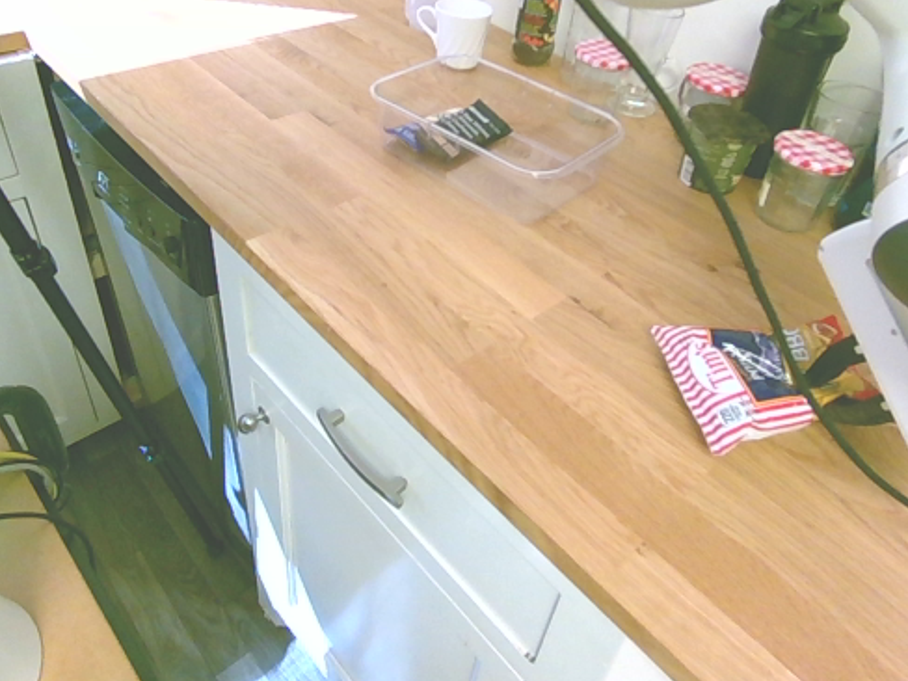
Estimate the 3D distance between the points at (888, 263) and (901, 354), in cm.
17.3
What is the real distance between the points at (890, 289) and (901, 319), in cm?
15.0
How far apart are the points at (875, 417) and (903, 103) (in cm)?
25.1
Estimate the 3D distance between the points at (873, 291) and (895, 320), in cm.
2.3
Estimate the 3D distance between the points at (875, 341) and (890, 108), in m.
0.190
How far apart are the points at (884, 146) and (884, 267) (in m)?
0.061
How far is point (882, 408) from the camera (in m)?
0.484
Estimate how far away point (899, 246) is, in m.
0.310
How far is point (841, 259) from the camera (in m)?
0.488
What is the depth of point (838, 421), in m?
0.526
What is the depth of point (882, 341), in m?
0.466
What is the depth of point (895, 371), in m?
0.460
